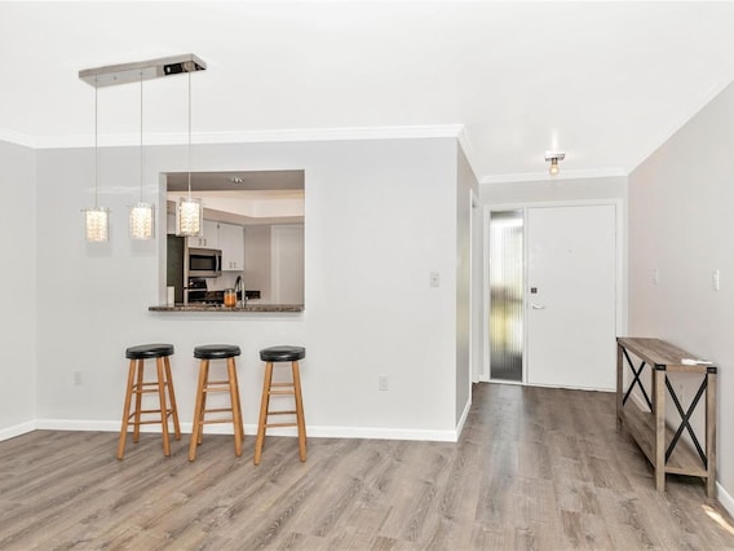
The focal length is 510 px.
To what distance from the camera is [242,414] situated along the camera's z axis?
403 centimetres

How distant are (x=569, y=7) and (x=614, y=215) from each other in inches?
150

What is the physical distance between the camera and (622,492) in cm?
291

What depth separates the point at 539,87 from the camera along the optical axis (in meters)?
2.92

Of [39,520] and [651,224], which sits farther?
[651,224]

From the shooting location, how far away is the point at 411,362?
390 cm

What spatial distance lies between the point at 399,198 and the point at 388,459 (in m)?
1.91

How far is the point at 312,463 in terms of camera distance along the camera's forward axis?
11.2ft

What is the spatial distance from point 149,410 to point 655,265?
4.19 meters

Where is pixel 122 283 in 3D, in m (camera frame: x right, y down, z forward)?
(-2.00, 0.07, 4.19)

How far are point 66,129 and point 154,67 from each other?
1.81m

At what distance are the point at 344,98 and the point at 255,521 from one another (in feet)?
8.22

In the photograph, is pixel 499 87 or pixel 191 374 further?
pixel 191 374

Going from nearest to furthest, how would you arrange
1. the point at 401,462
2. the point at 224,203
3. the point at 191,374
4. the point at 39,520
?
the point at 39,520 → the point at 401,462 → the point at 191,374 → the point at 224,203

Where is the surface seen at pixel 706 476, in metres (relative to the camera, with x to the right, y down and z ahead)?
(1.91, 1.13, 2.80)

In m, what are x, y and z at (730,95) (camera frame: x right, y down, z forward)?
(1.95, -0.96, 2.67)

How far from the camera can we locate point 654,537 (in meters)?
2.42

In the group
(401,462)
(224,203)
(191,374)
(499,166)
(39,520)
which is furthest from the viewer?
(224,203)

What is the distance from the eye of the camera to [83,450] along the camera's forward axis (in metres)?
3.73

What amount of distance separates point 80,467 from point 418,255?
8.99 feet

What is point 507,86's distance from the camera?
2.93 m

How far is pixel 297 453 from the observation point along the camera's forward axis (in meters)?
3.62

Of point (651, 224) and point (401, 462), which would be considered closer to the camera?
point (401, 462)
